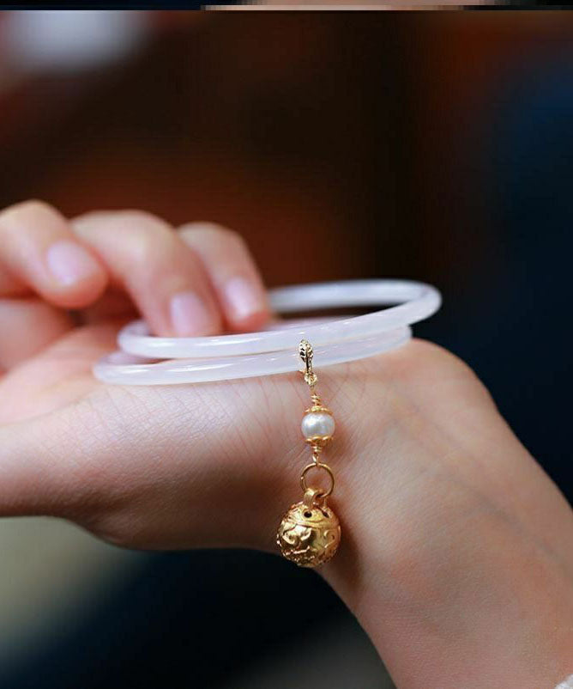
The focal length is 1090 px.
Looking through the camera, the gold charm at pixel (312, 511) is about 21.1 centimetres away.
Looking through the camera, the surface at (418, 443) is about 22.4 centimetres away.
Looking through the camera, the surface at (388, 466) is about 22.0 centimetres away.
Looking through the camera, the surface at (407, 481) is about 21.9 centimetres away.
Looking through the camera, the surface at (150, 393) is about 22.4 centimetres away.
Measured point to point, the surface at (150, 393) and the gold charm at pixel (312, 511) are 4.2 centimetres apart.
